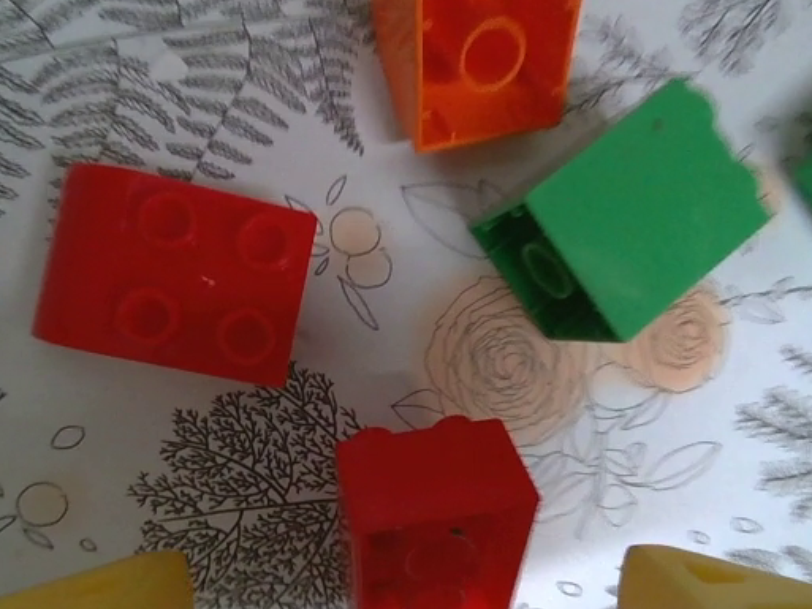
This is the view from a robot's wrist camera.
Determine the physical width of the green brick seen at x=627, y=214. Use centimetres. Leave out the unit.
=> 3.1
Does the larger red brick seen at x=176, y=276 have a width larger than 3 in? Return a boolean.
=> False
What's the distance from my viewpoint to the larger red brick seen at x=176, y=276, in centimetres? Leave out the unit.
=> 10.3
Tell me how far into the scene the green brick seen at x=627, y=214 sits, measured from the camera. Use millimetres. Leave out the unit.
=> 107
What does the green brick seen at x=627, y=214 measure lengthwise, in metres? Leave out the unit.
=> 0.047
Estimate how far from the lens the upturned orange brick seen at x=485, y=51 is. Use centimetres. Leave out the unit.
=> 11.4
